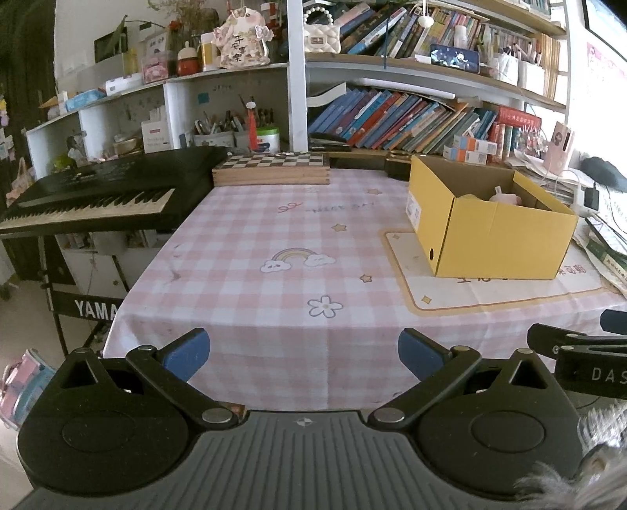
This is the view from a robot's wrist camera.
Q1. Which sits closer to the camera, point column 392, row 269 or the black keyboard near column 98, row 196, in this frame? Format: JSON
A1. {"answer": "point column 392, row 269"}

Q2. Is point column 455, row 338 further back in the scene than point column 388, row 122? Format: JSON
A2. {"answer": false}

Q3. Point column 443, row 50 further away than point column 182, row 307? Format: JSON
A3. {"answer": true}

Q4. distance point column 455, row 338 and the black keyboard near column 98, row 196
Report lengths in inches. No need to be exact. Format: JSON
A4. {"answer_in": 35}

Q5. Depth check: is the chessboard box near column 272, row 169 in front of point column 114, row 288 from the camera's point of view? Format: JSON
A5. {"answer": true}

Q6. What is the true 3D distance from the chessboard box near column 272, row 169 to point column 114, row 288, in inches? No need to be exact. Format: JSON
A6. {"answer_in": 39}

